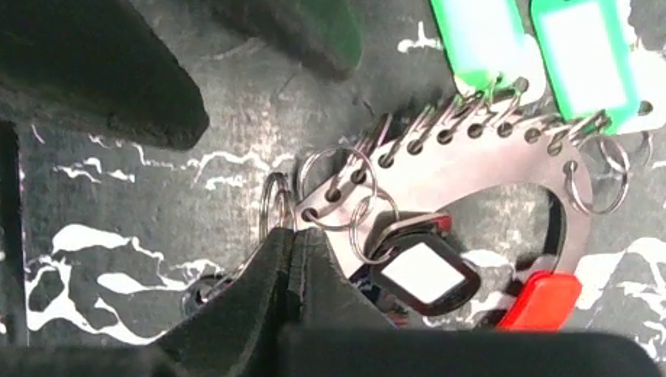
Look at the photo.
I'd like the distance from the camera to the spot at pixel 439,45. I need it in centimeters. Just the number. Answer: 18.5
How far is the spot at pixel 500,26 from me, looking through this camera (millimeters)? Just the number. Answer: 179
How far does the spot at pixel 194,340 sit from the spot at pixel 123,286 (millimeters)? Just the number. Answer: 142
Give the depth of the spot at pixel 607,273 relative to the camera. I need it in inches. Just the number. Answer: 7.6
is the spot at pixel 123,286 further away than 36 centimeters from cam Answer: no
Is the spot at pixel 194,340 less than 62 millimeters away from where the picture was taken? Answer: no
